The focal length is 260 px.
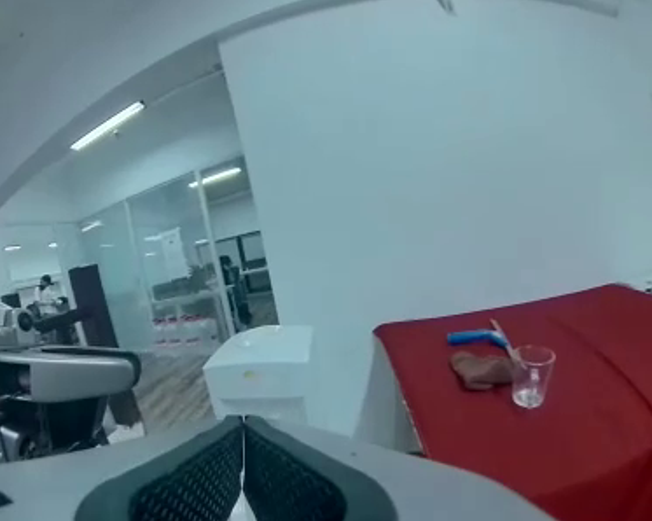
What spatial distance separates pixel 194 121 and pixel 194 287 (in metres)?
2.192

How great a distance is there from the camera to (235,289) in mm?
3814

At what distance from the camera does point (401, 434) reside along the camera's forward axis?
3.412 feet

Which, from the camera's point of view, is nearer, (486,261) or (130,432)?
(486,261)

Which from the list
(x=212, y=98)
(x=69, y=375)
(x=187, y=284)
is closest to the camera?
(x=69, y=375)

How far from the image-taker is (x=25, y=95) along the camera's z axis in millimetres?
993

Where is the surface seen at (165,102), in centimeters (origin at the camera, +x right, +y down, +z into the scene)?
(-193.1, -216.5, 281.8)

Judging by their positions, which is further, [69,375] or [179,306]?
[179,306]

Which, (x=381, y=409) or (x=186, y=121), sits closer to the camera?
(x=381, y=409)

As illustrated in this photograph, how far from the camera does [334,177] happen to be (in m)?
1.052

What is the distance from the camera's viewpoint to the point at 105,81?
987 millimetres

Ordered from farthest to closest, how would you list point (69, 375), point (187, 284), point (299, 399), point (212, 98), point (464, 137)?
point (187, 284)
point (212, 98)
point (464, 137)
point (299, 399)
point (69, 375)

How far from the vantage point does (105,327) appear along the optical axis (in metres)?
1.257

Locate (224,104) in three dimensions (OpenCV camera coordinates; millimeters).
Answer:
(-1104, -1936, 2859)

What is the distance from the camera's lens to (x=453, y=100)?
3.323 feet

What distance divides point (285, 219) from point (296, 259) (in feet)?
0.551

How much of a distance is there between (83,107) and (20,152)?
77.2 cm

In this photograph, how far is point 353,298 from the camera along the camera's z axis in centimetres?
107.0

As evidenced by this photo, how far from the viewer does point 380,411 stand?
3.576ft

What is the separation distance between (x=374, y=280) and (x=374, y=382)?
1.403 feet

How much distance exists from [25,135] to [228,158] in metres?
2.118

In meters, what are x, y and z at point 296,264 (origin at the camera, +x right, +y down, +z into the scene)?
(-0.117, 0.017, 1.076)

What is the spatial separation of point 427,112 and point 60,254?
4698 mm
